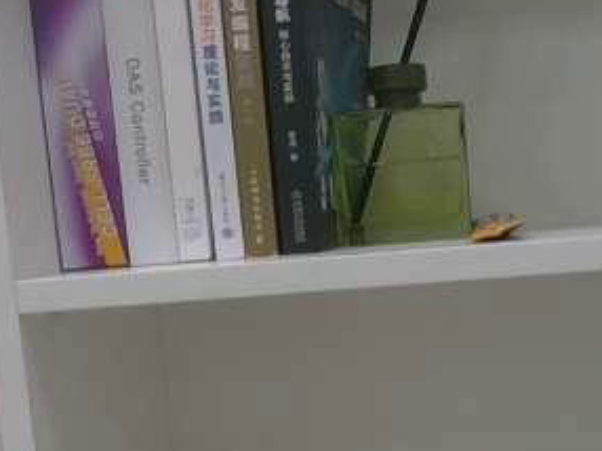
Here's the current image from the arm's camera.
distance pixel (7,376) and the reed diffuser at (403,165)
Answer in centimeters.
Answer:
27.0
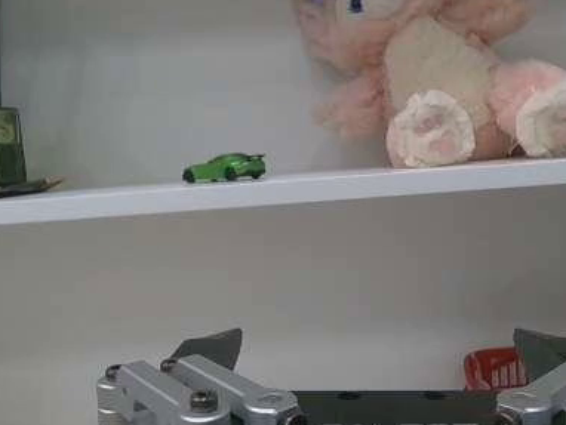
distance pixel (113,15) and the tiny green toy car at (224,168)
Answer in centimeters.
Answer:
29.9
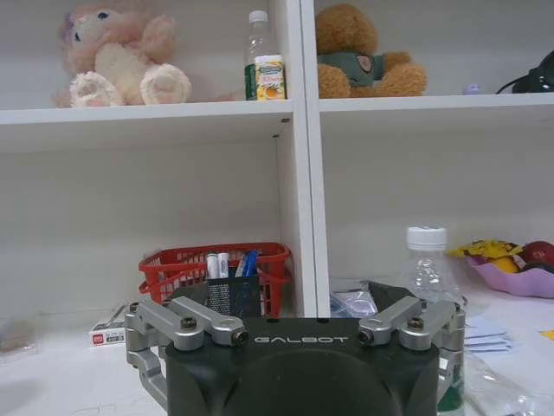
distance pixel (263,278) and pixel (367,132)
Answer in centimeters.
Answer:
35.5
